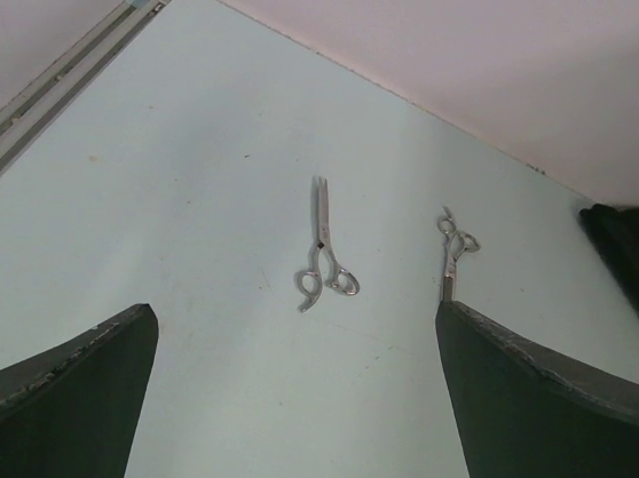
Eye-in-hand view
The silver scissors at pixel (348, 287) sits 0.329m from the gripper's fingertips.
